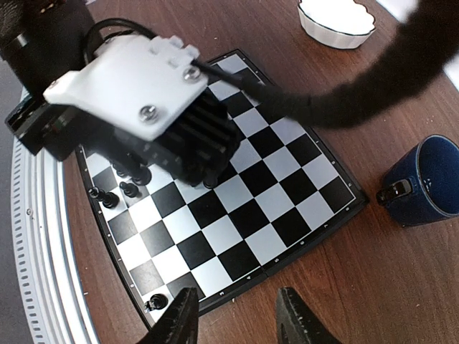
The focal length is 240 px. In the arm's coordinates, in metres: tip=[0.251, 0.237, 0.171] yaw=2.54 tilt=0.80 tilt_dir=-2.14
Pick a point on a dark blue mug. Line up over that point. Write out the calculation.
Dark blue mug: pixel (419, 193)
Spot straight below the gripper: (243, 280)
Gap right in the image ≈ 0.170 m
Gap up in the image ≈ 0.062 m
Image right, in the arm's axes = (cos(yaw), sin(yaw)) = (cos(2.54), sin(2.54)) = (-0.824, 0.566)
Image up, in the arm's axes = (-sin(yaw), cos(yaw)) = (-0.566, -0.824)
Move = gap right × image right + gap up × image up = 0.170 × (-0.824, 0.566) + 0.062 × (-0.566, -0.824) = (-0.175, 0.045) m
Goal = tip + move = (0.251, 0.237) + (-0.175, 0.045) = (0.076, 0.282) m
Distance to move = √((-0.175)² + 0.045²) = 0.181 m
Lined up to begin with (within 0.02 m)? 0.181 ≥ 0.02, so no
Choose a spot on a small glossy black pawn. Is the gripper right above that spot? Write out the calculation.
Small glossy black pawn: pixel (109, 200)
Spot straight below the gripper: (243, 280)
Gap right in the image ≈ -0.148 m
Gap up in the image ≈ 0.081 m
Image right, in the arm's axes = (cos(yaw), sin(yaw)) = (cos(2.54), sin(2.54)) = (-0.824, 0.566)
Image up, in the arm's axes = (-sin(yaw), cos(yaw)) = (-0.566, -0.824)
Move = gap right × image right + gap up × image up = -0.148 × (-0.824, 0.566) + 0.081 × (-0.566, -0.824) = (0.076, -0.151) m
Goal = tip + move = (0.251, 0.237) + (0.076, -0.151) = (0.327, 0.086) m
Distance to move = √(0.076² + (-0.151)²) = 0.169 m
Lined up (within 0.02 m)? 0.169 ≥ 0.02, so no
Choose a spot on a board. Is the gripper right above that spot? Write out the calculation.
Board: pixel (284, 193)
Spot straight below the gripper: (243, 280)
Gap right in the image ≈ 0.046 m
Gap up in the image ≈ 0.089 m
Image right, in the arm's axes = (cos(yaw), sin(yaw)) = (cos(2.54), sin(2.54)) = (-0.824, 0.566)
Image up, in the arm's axes = (-sin(yaw), cos(yaw)) = (-0.566, -0.824)
Move = gap right × image right + gap up × image up = 0.046 × (-0.824, 0.566) + 0.089 × (-0.566, -0.824) = (-0.088, -0.047) m
Goal = tip + move = (0.251, 0.237) + (-0.088, -0.047) = (0.163, 0.190) m
Distance to move = √((-0.088)² + (-0.047)²) = 0.100 m
Lined up (within 0.02 m)? 0.100 ≥ 0.02, so no
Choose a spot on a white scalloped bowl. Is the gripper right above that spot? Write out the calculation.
White scalloped bowl: pixel (330, 37)
Spot straight below the gripper: (243, 280)
Gap right in the image ≈ 0.150 m
Gap up in the image ≈ 0.329 m
Image right, in the arm's axes = (cos(yaw), sin(yaw)) = (cos(2.54), sin(2.54)) = (-0.824, 0.566)
Image up, in the arm's axes = (-sin(yaw), cos(yaw)) = (-0.566, -0.824)
Move = gap right × image right + gap up × image up = 0.150 × (-0.824, 0.566) + 0.329 × (-0.566, -0.824) = (-0.310, -0.186) m
Goal = tip + move = (0.251, 0.237) + (-0.310, -0.186) = (-0.059, 0.051) m
Distance to move = √((-0.310)² + (-0.186)²) = 0.362 m
Lined up (within 0.02 m)? 0.362 ≥ 0.02, so no
